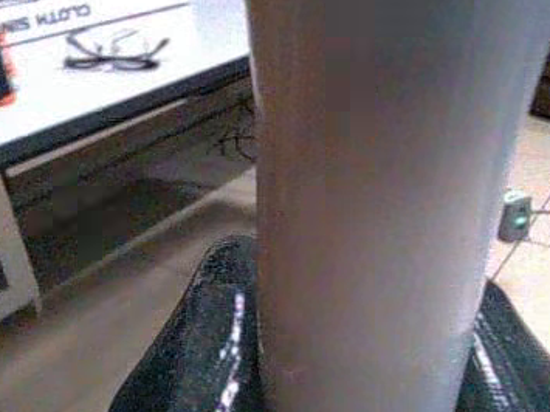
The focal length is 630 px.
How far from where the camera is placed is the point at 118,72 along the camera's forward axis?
2.117 feet

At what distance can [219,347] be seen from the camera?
6.5 cm

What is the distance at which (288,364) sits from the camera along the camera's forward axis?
0.061 metres

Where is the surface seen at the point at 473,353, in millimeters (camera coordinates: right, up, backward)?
(22, -16, -68)

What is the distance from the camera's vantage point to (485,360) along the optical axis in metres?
0.068

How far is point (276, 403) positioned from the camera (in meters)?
0.064

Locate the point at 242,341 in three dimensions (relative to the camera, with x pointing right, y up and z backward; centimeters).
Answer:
(-0.3, -1.4, -6.5)

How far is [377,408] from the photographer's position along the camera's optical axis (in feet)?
0.192

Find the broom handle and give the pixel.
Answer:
(400, 149)

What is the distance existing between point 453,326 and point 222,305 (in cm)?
2.6

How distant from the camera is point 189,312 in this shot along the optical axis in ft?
0.240

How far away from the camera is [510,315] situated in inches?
3.03
